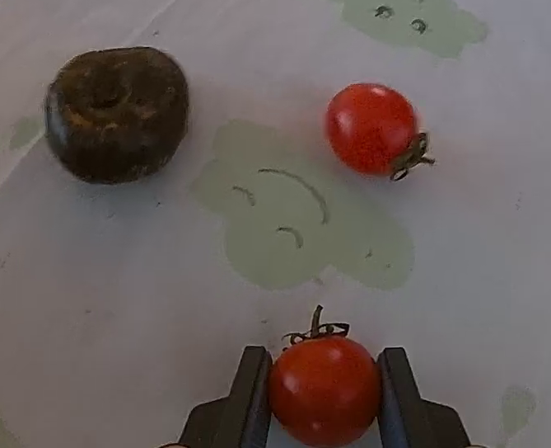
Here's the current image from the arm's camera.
Input: Where along the depth axis is point (266,158), counting from the camera?
Output: 15.0 cm
Input: Point (305,19) is how far from the camera?
Output: 17.4 cm
Input: Is the camera more than 18 cm away from point (171,134)?
Output: No
Input: I'd like the distance from the camera to point (12,126).
Output: 15.3 cm
Input: Is point (273,137) more than 20 cm from where the picture was taken?
Output: No
Input: Find the depth of point (394,77).
Output: 16.4 cm
Input: the depth at point (455,35)?
Output: 17.3 cm
